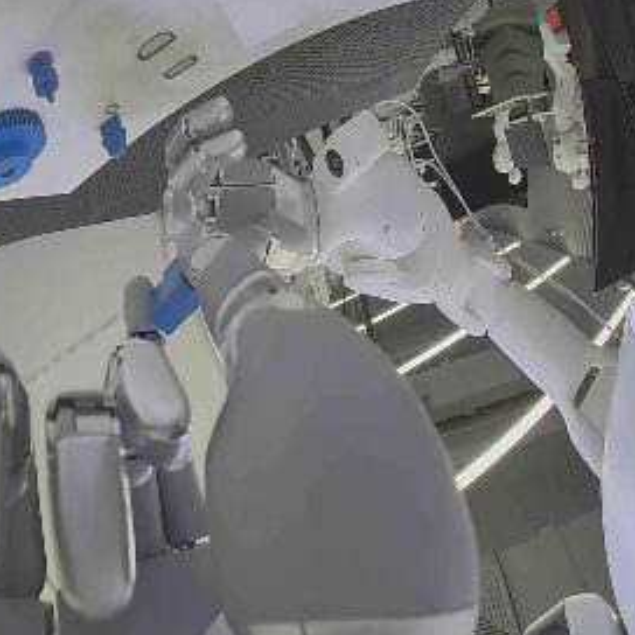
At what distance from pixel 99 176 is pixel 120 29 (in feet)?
0.781

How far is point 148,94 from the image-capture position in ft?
0.662

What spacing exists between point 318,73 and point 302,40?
4.00 inches

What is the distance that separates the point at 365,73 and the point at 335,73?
0.226ft

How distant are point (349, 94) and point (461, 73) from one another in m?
2.560

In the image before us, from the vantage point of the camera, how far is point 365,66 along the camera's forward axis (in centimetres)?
38.1

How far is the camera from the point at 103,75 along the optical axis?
0.486ft

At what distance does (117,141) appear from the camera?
207mm

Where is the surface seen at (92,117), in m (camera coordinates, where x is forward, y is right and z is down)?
(0.183, -0.161, -0.131)

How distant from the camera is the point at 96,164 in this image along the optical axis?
0.863ft

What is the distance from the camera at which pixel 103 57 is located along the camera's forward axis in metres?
0.131

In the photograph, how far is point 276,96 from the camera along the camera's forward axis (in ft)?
1.212

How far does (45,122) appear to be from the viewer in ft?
0.480

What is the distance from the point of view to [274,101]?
1.249ft

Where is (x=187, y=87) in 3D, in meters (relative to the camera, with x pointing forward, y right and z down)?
(0.226, -0.097, -0.159)

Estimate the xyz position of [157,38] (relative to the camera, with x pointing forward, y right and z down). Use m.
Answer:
(0.142, -0.080, -0.134)

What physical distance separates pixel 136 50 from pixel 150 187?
379mm
